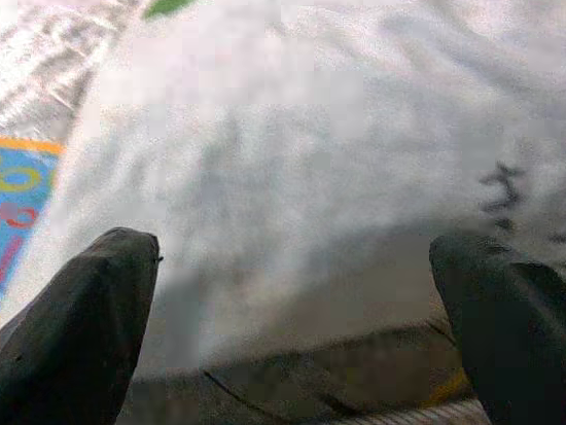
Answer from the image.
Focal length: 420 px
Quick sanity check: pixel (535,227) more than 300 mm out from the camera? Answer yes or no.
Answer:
no
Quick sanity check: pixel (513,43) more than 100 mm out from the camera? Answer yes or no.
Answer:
yes
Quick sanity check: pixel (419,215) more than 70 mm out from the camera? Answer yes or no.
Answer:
yes
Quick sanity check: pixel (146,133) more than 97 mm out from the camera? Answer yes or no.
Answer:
yes
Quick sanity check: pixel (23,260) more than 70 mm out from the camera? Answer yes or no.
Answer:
yes
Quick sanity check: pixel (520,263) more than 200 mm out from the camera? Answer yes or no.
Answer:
no
